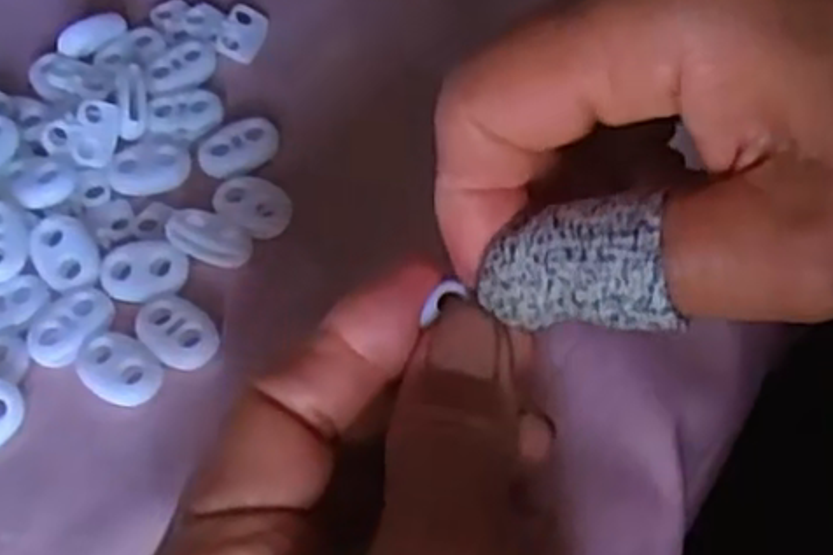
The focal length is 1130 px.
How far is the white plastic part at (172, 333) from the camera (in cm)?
27.8
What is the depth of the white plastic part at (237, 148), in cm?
31.1
